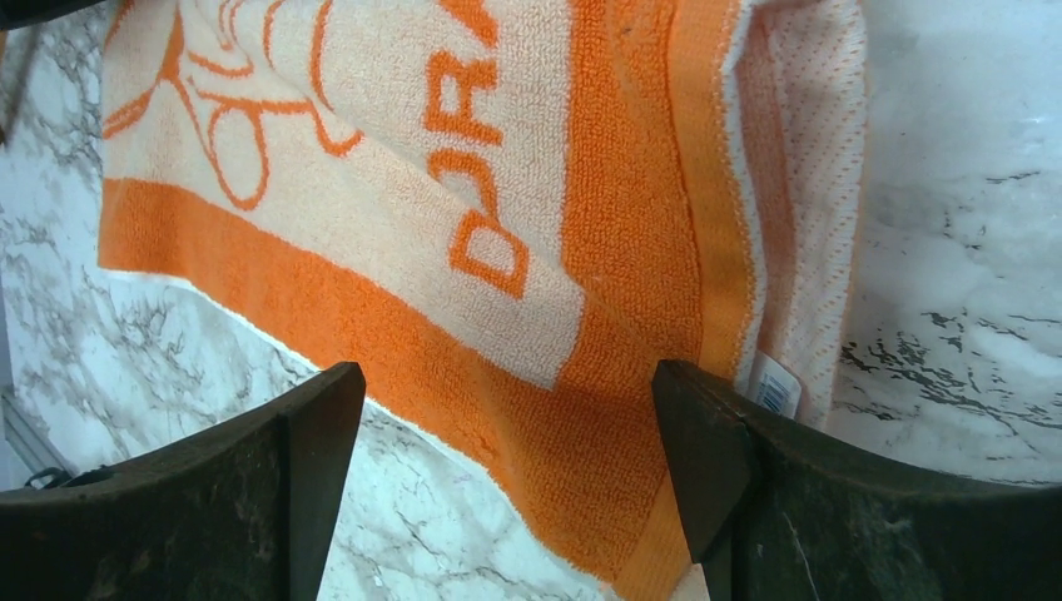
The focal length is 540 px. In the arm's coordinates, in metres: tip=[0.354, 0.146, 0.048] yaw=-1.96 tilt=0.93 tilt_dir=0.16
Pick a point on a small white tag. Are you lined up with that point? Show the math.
Small white tag: at (772, 382)
Going straight down, the gripper lands at: (542, 360)
Offset right in the picture: about 0.064 m
Offset up in the picture: about 0.002 m
Picture right, in the arm's axes = (cos(yaw), sin(yaw)) = (cos(-1.96), sin(-1.96)) = (-0.379, -0.925)
Picture up, in the arm's axes = (-sin(yaw), cos(yaw)) = (0.925, -0.379)
Move = offset right * picture right + offset up * picture up = 0.064 * (-0.379, -0.925) + 0.002 * (0.925, -0.379) = (-0.022, -0.060) m
Goal = tip + move = (0.354, 0.146) + (-0.022, -0.060) = (0.332, 0.086) m
Length of the move = sqrt((-0.022)^2 + (-0.060)^2) = 0.064 m
Lined up (within 0.02 m)? 0.064 >= 0.02, so no
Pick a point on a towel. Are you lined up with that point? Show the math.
Towel: at (510, 197)
Going straight down, the gripper lands at: (542, 360)
Offset right in the picture: about -0.008 m
Offset up in the picture: about 0.049 m
Picture right, in the arm's axes = (cos(yaw), sin(yaw)) = (cos(-1.96), sin(-1.96)) = (-0.379, -0.925)
Picture up, in the arm's axes = (-sin(yaw), cos(yaw)) = (0.925, -0.379)
Move = offset right * picture right + offset up * picture up = -0.008 * (-0.379, -0.925) + 0.049 * (0.925, -0.379) = (0.048, -0.011) m
Goal = tip + move = (0.354, 0.146) + (0.048, -0.011) = (0.402, 0.135) m
Length of the move = sqrt(0.048^2 + (-0.011)^2) = 0.049 m
Lined up (within 0.02 m)? 0.049 >= 0.02, so no
